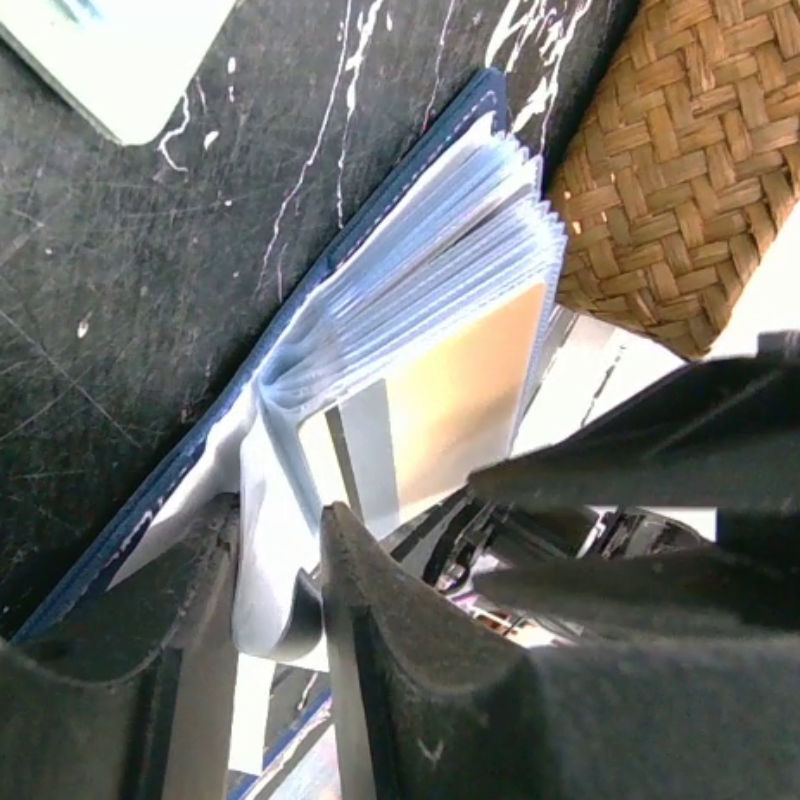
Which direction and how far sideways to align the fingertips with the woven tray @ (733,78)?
right by 0.119 m
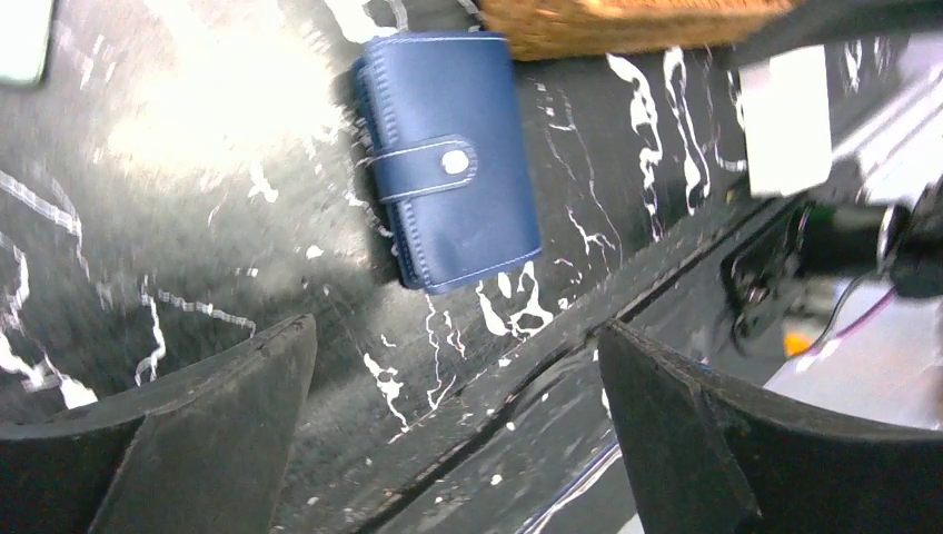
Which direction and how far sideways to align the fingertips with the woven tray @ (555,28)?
right by 0.042 m
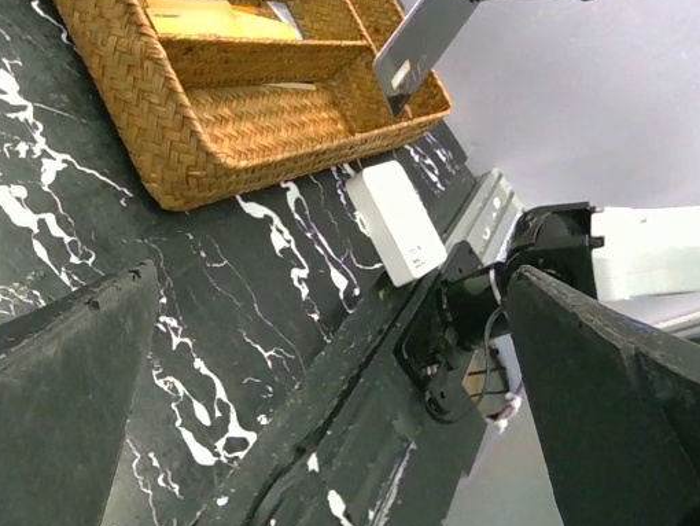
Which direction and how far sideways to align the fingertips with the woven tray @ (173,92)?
left by 0.089 m
